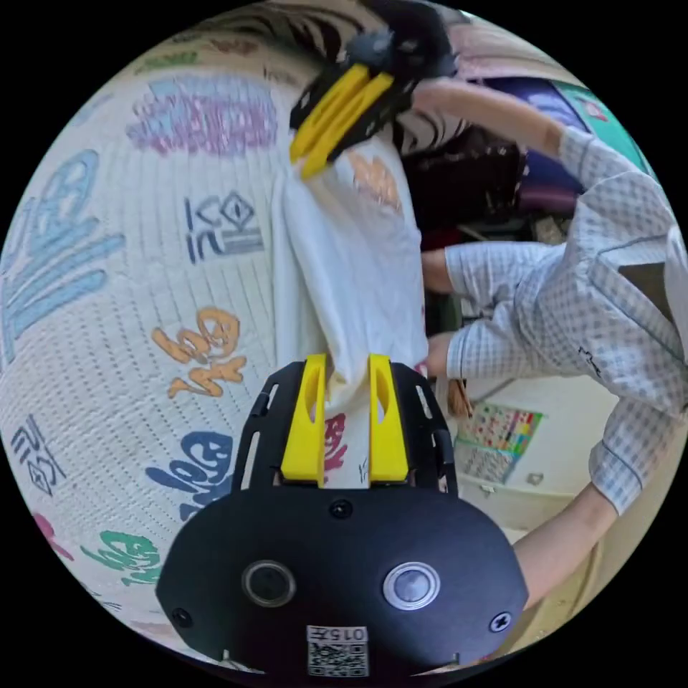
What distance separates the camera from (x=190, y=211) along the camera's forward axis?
9.8cm

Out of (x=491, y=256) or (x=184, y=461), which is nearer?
(x=184, y=461)

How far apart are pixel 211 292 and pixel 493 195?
1.037 metres

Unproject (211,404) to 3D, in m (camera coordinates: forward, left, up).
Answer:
(0.123, 0.100, -0.039)

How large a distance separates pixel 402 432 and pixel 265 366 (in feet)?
0.411

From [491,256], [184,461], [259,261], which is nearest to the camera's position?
[184,461]

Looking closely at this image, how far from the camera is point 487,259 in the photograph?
466mm

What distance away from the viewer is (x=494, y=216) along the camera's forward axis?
67.7 centimetres

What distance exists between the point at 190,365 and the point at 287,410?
88mm

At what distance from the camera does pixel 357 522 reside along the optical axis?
4.2 cm

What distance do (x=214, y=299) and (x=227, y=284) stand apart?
16 millimetres

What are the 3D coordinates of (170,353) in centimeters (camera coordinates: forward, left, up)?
(10.1, 11.8, -0.1)

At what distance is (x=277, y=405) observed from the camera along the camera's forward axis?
0.085 m

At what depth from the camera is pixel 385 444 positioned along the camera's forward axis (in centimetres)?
7.0

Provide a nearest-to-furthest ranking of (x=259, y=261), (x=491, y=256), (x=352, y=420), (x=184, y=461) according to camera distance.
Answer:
(x=184, y=461), (x=259, y=261), (x=352, y=420), (x=491, y=256)

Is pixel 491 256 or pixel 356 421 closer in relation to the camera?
pixel 356 421

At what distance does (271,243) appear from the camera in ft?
0.507

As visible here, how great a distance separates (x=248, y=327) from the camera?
146 millimetres

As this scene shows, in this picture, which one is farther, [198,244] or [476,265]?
[476,265]

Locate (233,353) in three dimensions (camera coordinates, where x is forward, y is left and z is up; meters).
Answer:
(0.138, 0.086, -0.002)

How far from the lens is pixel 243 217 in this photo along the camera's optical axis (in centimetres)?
13.1

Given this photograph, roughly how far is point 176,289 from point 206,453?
0.393 feet

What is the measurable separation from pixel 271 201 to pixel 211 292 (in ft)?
0.342
